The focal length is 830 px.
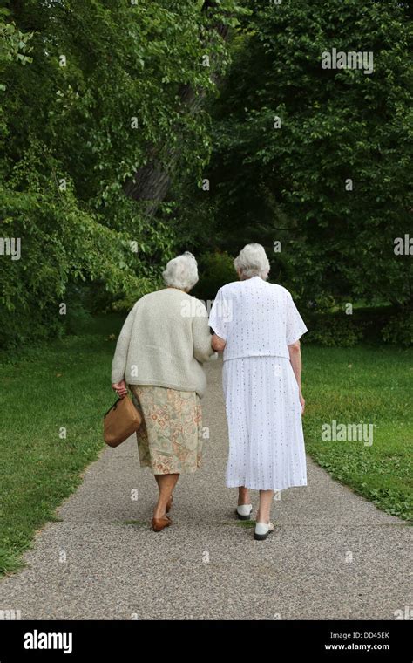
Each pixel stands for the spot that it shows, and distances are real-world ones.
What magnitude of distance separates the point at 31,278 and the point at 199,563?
25.9 ft

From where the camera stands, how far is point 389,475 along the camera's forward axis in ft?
24.0

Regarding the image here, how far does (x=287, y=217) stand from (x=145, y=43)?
9412 mm

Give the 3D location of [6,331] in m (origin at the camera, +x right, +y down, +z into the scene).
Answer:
(-4.05, -0.01, 16.81)

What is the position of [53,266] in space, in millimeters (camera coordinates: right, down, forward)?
(-2197, -933, 11922)

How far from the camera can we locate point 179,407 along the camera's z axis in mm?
5703

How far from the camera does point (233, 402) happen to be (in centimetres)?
562

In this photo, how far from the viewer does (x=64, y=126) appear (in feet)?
42.4

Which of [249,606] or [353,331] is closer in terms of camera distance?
[249,606]

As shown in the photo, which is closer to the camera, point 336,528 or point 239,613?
point 239,613

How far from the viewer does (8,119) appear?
38.8 feet

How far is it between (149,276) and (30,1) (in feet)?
15.3

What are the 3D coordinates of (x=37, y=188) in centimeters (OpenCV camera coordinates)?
(-229, -193, 1127)

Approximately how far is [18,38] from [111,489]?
184 inches

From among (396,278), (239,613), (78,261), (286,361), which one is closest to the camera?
(239,613)

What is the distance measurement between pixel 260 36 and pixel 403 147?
446 cm

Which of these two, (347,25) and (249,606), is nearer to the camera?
(249,606)

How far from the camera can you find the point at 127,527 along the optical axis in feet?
19.0

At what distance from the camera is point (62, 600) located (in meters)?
4.38

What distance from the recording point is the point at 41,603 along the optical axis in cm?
434

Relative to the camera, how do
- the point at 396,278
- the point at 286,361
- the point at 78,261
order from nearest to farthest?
the point at 286,361 < the point at 78,261 < the point at 396,278

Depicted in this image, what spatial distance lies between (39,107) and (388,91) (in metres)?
8.29

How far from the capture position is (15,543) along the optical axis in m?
5.35
